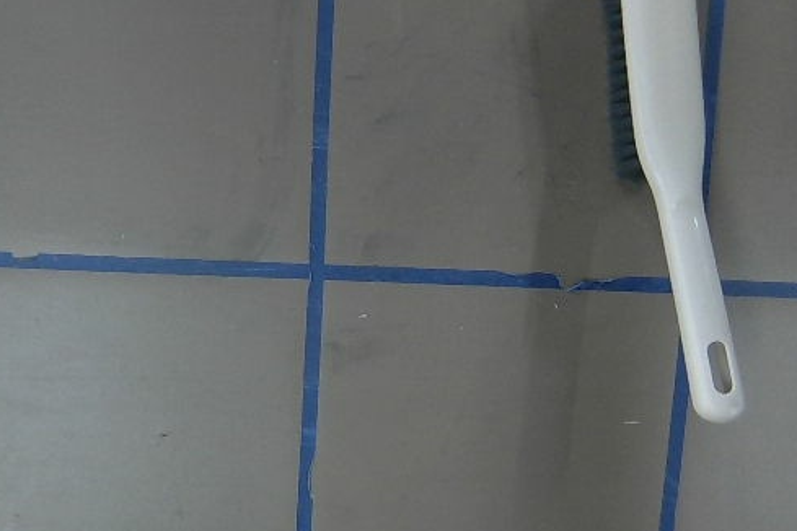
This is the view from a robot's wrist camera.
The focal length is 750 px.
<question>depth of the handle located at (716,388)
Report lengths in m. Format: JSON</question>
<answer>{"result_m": 0.402}</answer>
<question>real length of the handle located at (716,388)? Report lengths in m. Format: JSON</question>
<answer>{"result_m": 0.120}</answer>
